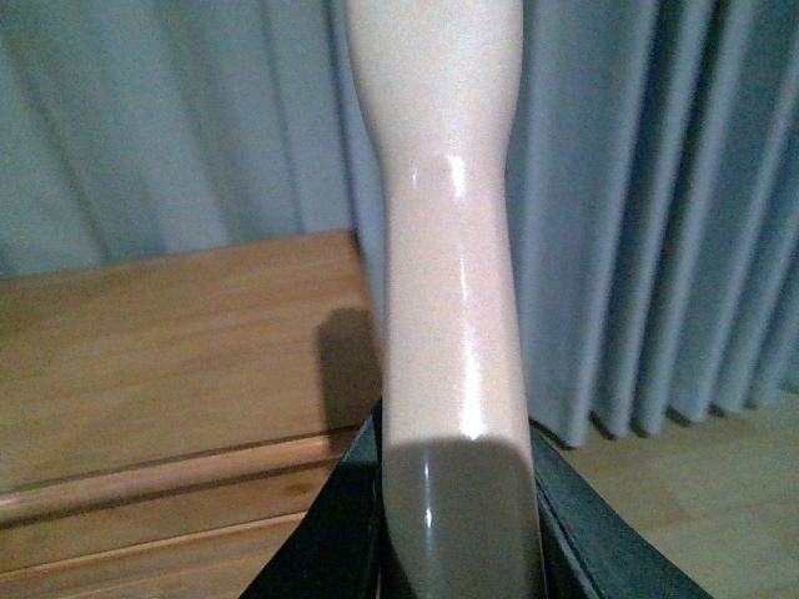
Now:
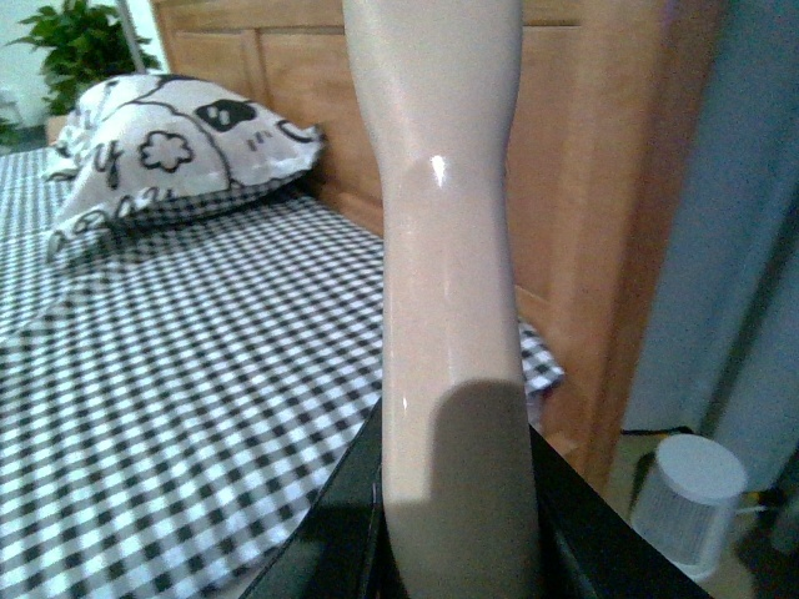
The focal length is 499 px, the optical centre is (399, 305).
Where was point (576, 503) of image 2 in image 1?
on the gripper
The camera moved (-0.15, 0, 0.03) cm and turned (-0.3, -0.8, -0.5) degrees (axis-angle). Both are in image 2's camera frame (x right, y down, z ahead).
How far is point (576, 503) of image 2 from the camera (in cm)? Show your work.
Same point in image 1: it moves with the camera, so can't triangulate
Estimated depth ≈ 6.9 cm
